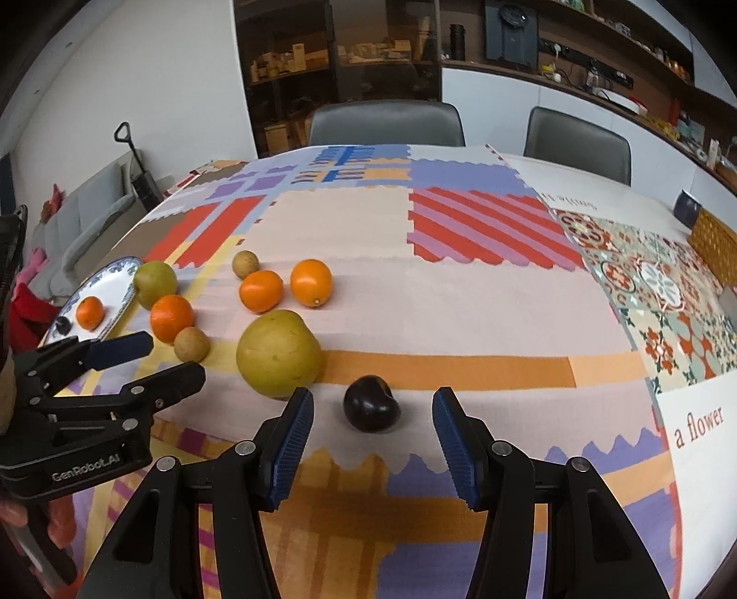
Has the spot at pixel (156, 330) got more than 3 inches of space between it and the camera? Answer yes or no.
Yes

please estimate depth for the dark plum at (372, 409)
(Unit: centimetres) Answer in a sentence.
The dark plum at (372, 409) lies at roughly 13.1 centimetres from the camera.

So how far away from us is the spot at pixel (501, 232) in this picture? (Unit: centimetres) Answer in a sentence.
From the lens, the spot at pixel (501, 232) is about 27.1 centimetres away.

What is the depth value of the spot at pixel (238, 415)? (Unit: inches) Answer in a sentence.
In camera coordinates, the spot at pixel (238, 415) has a depth of 6.0 inches.

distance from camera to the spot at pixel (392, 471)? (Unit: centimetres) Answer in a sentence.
From the lens, the spot at pixel (392, 471) is about 12.9 centimetres away.

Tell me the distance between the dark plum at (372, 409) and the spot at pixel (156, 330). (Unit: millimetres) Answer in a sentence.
The spot at pixel (156, 330) lies at a distance from the dark plum at (372, 409) of about 178 millimetres.

